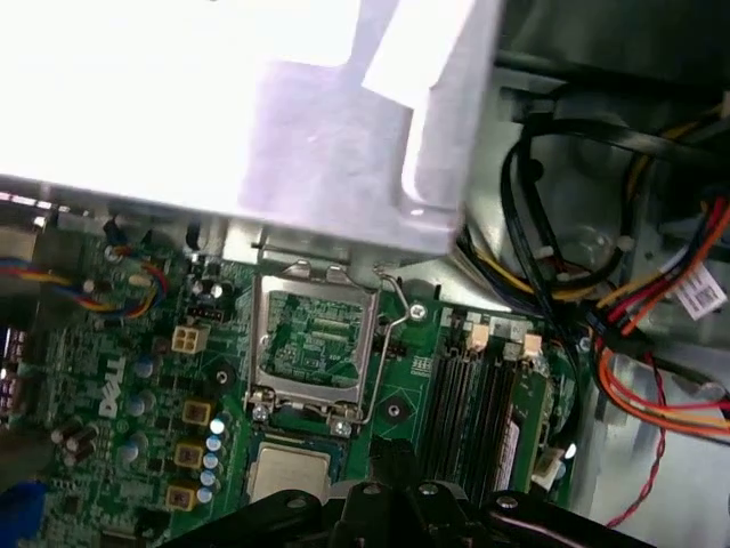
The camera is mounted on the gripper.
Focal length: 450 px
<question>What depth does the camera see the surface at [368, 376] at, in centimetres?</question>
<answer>19.3 centimetres</answer>
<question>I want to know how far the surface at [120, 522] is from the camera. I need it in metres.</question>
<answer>0.195 metres</answer>
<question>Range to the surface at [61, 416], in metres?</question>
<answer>0.195 metres</answer>
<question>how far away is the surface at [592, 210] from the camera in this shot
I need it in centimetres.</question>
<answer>20.3 centimetres</answer>
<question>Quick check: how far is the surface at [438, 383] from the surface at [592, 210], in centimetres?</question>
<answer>10.5 centimetres</answer>
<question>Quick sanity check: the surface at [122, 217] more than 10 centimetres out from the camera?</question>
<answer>yes</answer>
